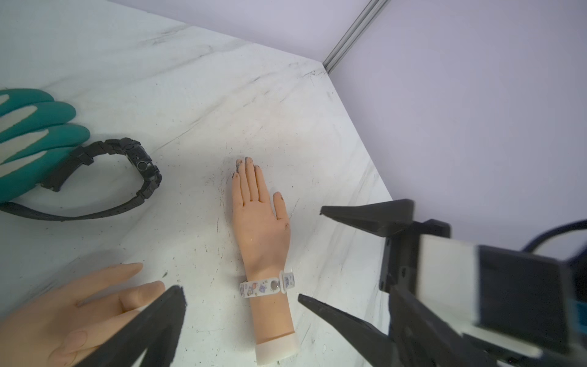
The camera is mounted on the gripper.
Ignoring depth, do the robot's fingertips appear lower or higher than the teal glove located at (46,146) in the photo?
Lower
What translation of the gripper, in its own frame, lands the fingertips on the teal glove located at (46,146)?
Left by 0.243 m / up by 0.024 m / forward by 0.136 m
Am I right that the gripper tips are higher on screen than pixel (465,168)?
No
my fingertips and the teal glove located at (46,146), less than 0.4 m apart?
Yes
